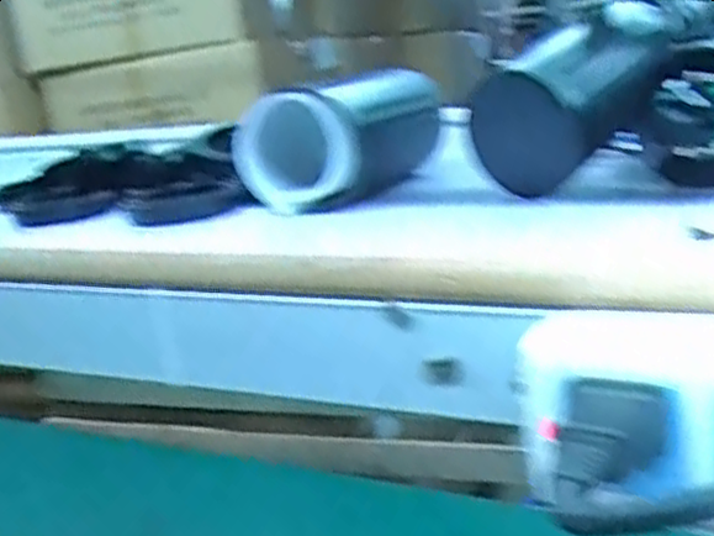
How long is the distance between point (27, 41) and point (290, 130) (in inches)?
67.34

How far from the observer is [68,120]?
66.84 inches

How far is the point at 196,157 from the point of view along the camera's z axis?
523 mm

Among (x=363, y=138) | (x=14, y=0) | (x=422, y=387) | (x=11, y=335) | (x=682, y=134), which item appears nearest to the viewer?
(x=422, y=387)

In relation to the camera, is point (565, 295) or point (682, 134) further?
point (682, 134)

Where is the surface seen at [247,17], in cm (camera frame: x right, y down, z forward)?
(-20.4, -46.4, 173.3)

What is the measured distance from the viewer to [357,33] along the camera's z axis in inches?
82.48

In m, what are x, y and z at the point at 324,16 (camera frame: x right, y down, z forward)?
(-0.068, -0.536, 1.984)

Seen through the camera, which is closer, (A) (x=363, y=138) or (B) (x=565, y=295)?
(B) (x=565, y=295)

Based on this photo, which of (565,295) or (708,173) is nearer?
(565,295)

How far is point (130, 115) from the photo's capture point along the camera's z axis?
1.685m

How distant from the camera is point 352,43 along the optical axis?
6.919 feet

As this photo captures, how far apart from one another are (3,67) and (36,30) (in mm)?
164

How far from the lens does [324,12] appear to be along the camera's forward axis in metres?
1.986

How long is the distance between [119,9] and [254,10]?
27.9 cm

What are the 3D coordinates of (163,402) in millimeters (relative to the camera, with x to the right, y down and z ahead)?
(-305, 211, 1474)

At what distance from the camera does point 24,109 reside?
1936mm

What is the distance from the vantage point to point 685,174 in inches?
14.52

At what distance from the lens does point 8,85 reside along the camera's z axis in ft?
5.999

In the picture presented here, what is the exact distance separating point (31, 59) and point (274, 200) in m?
1.817

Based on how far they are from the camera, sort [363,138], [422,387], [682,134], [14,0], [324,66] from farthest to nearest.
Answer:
[324,66] → [14,0] → [363,138] → [682,134] → [422,387]

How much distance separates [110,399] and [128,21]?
63.7 centimetres

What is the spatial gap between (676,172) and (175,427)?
1.386 meters
